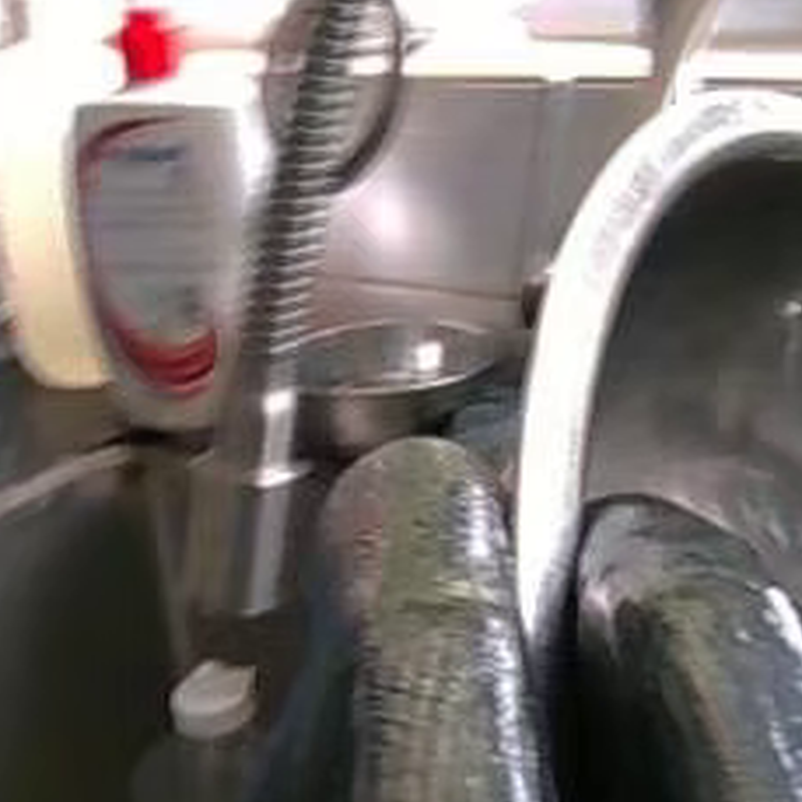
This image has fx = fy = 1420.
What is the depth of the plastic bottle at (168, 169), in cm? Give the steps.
Real size ≈ 15.8 cm
Opposite edges: (168, 19), (168, 429)
Apparent size = 429 - 19 = 410 px
Depth = focal length × real size / apparent size = 1420 × 15.8 / 410 = 54.7 cm
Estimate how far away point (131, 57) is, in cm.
53.6
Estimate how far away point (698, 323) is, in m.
0.17
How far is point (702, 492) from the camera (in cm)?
17.1
